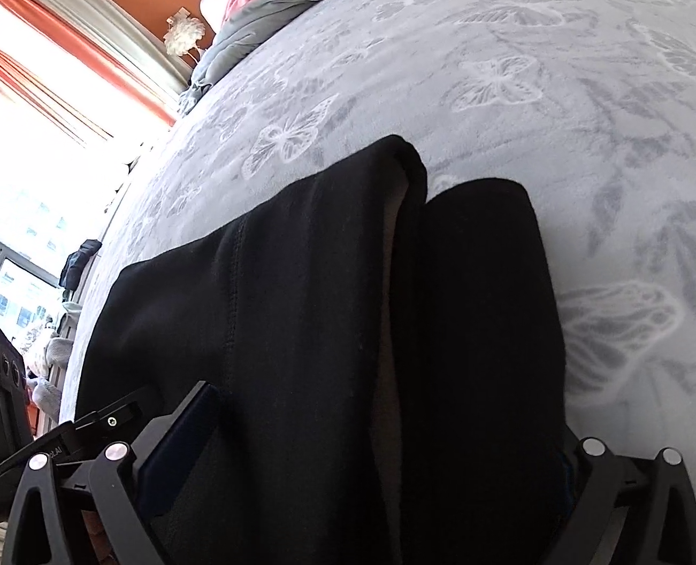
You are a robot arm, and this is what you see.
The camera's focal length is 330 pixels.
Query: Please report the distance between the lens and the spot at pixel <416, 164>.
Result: ~4.8 in
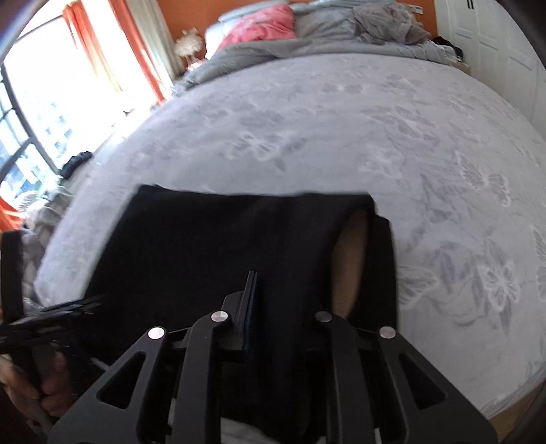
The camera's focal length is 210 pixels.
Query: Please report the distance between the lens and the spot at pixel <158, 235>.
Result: ~7.4 in
